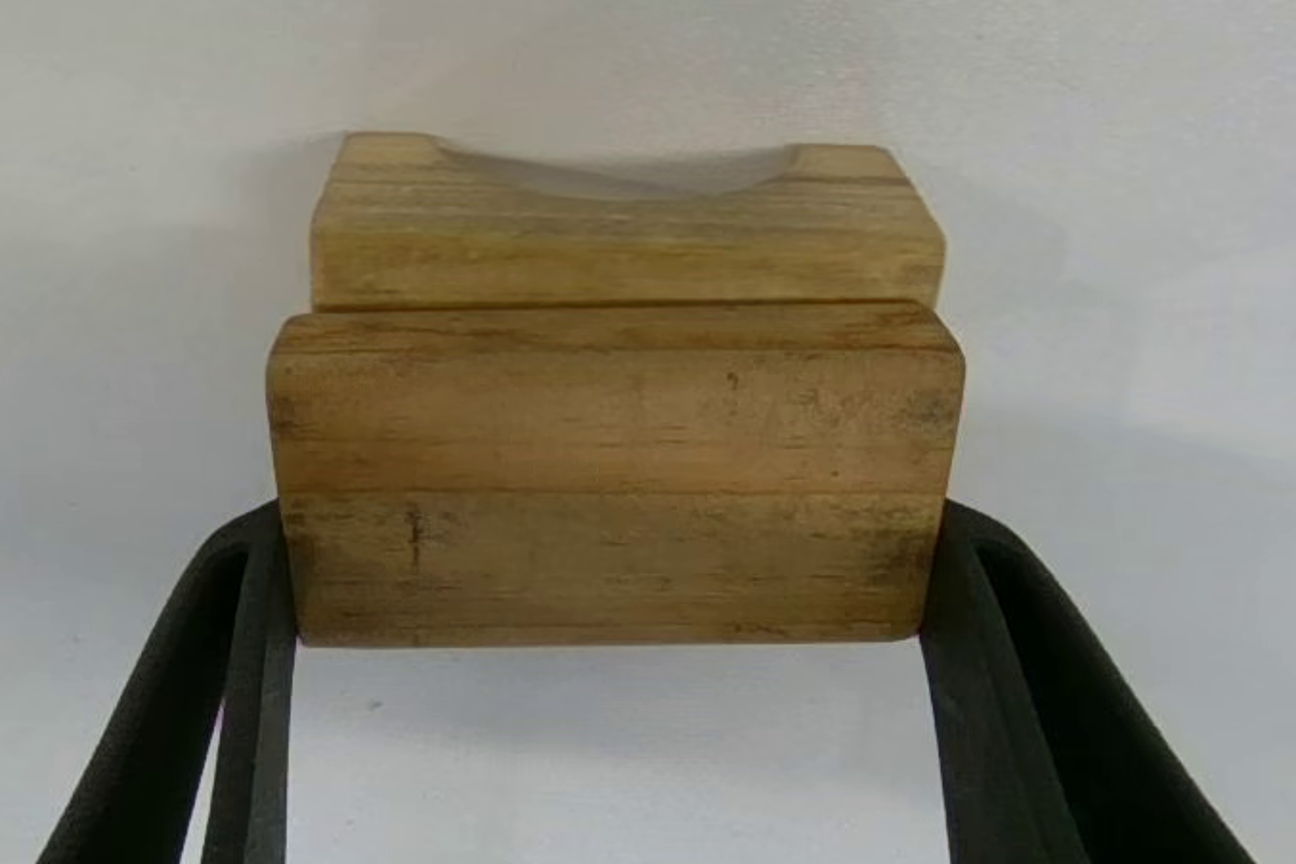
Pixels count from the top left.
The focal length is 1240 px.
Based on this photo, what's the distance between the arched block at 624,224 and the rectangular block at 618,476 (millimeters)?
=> Approx. 26 millimeters
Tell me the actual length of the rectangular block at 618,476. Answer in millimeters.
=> Approx. 68 millimeters
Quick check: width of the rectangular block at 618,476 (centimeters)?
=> Approx. 3.5 centimeters
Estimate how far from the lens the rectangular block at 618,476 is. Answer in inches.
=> Approx. 4.9 inches
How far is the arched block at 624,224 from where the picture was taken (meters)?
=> Approx. 0.126 meters
